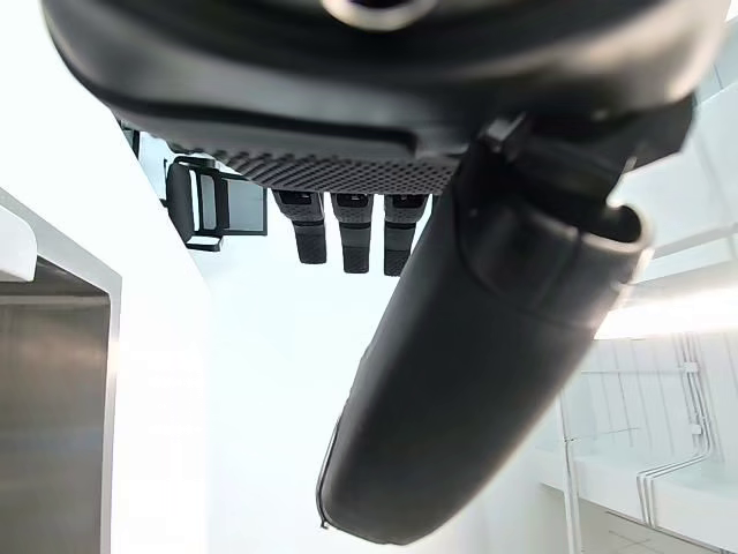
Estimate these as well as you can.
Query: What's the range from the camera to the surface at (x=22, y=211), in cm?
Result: 18.9 cm
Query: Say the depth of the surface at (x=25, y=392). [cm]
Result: 27.0 cm
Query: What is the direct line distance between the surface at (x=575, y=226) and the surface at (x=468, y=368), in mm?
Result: 27 mm
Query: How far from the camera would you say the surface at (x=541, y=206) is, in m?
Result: 0.048 m
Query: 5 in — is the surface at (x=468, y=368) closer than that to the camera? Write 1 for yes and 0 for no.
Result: 1
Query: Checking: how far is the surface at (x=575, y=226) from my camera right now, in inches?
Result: 1.9 in
